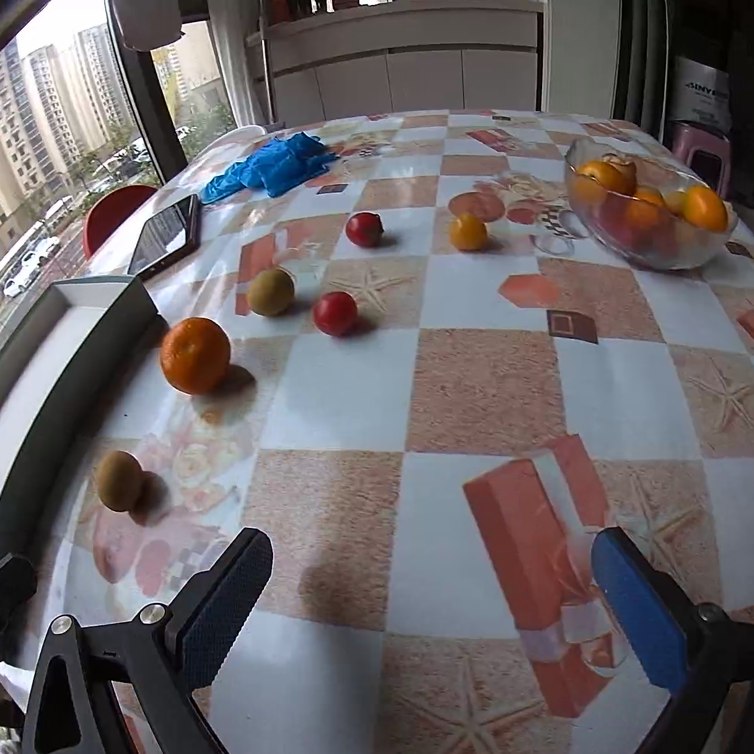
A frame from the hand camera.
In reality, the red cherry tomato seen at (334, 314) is 2.1 centimeters wide.
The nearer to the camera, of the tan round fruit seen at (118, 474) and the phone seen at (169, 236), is the tan round fruit.
